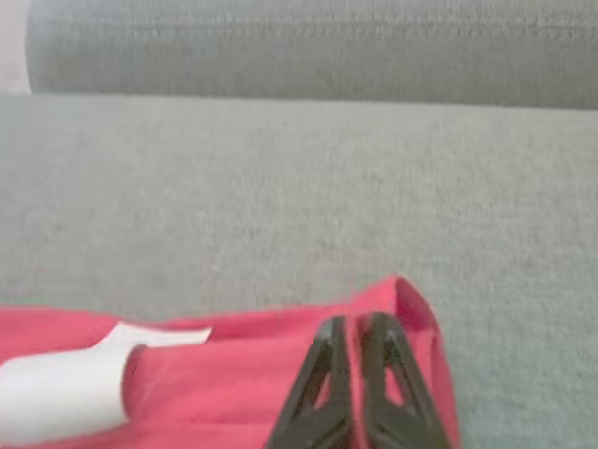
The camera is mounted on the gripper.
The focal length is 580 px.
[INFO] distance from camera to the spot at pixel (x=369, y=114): 0.268 meters.
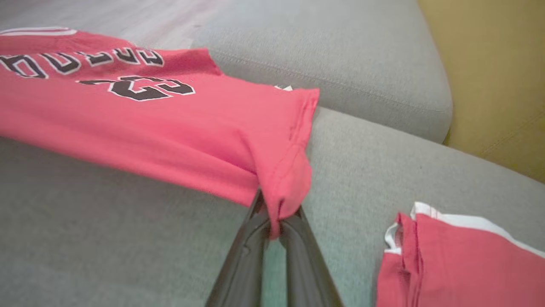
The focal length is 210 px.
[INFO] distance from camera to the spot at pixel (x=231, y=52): 0.390 meters.
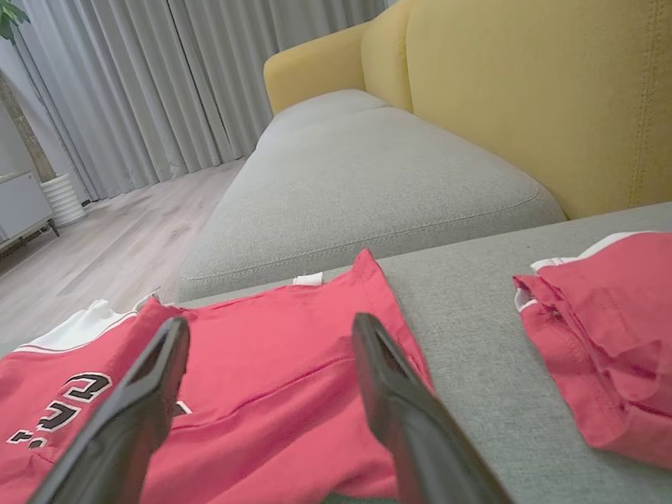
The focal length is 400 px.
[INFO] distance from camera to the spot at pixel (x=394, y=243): 0.544 meters.
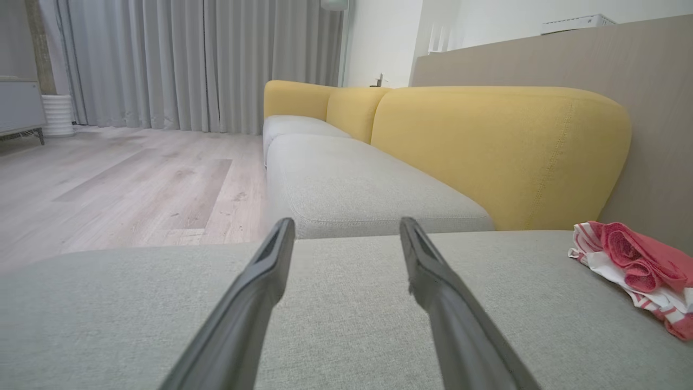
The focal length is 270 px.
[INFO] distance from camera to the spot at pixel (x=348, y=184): 0.687 meters.
